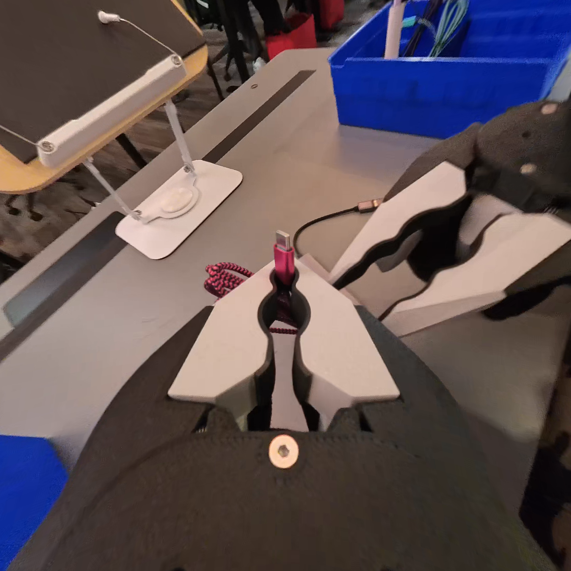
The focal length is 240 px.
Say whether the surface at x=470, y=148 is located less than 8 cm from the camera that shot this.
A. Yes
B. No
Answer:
B
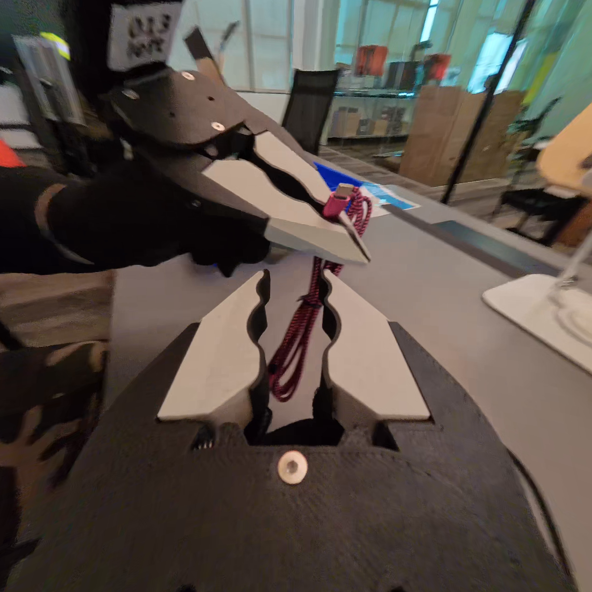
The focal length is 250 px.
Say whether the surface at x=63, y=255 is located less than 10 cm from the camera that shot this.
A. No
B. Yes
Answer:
A
